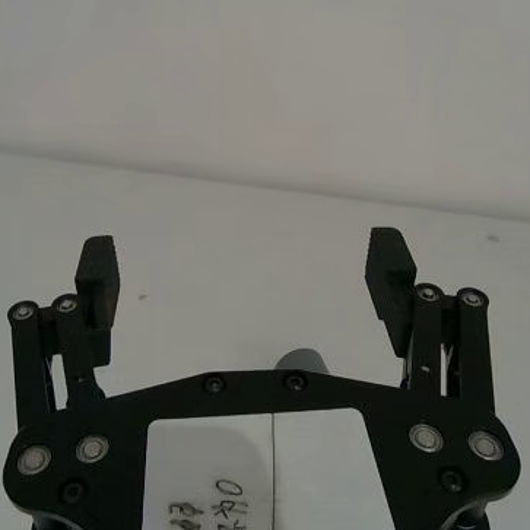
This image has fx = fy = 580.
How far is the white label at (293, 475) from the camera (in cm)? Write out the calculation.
Real size ~ 4.3 cm
Endpoints: (146, 475), (378, 475)
Size in the image = 378 - 146 = 232 px
Distance from the camera = focal length * real size / size in the image = 580 * 4.3 / 232 = 10.8 cm
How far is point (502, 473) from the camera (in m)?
0.105
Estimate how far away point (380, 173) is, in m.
0.476
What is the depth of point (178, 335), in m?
0.350
